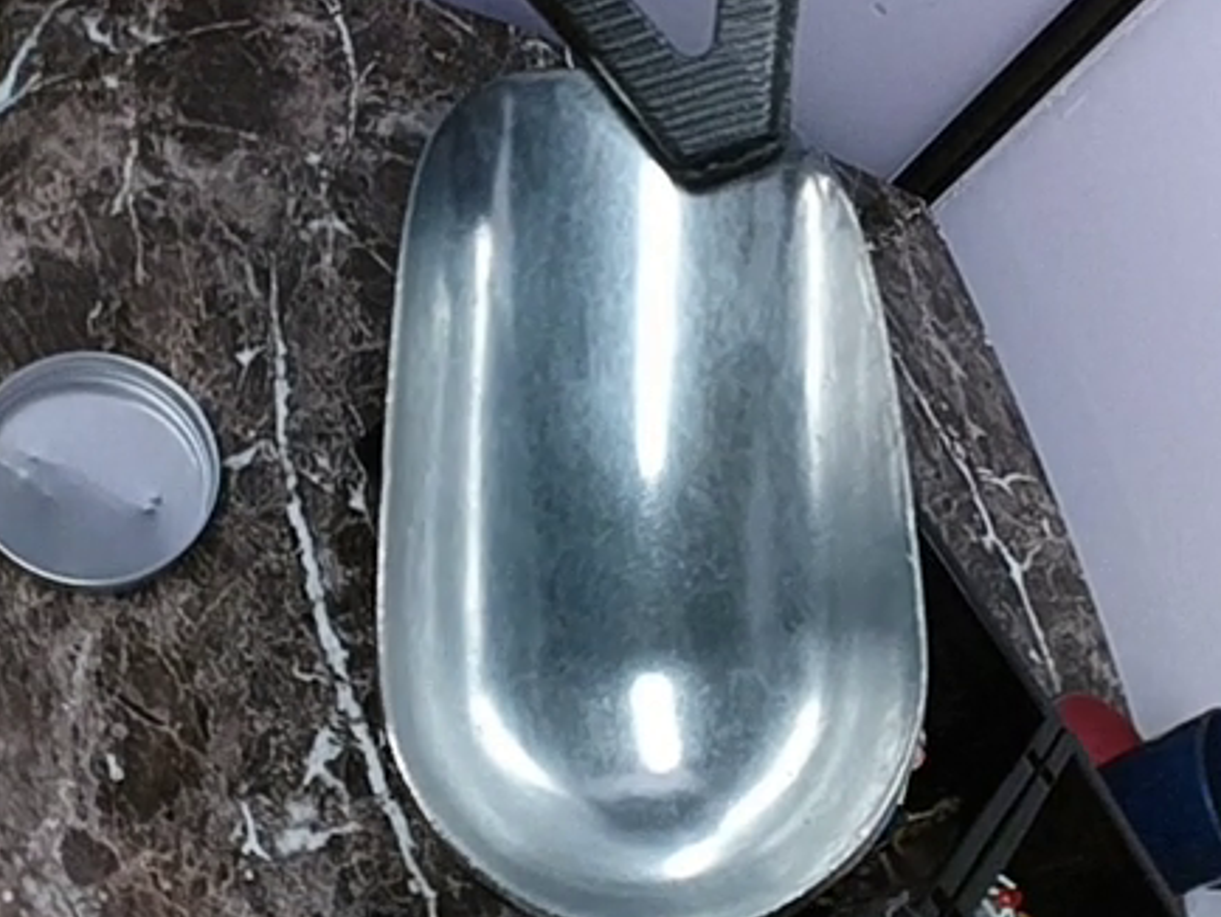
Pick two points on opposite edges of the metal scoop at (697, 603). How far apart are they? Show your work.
True span ≈ 6.1 cm
Endpoints: (381, 603), (918, 603)
Apparent span = 918 - 381 = 537 px
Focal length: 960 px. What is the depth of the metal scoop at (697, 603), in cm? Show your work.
Depth = focal length × true span / apparent span = 960 × 6.1 / 537 = 10.9 cm
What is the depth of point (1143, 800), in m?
0.41
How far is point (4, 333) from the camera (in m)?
0.29
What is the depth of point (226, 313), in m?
0.35
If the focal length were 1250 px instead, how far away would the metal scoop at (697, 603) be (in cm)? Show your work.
Depth = focal length × true span / apparent span = 1250 × 6.1 / 537 = 14.2 cm
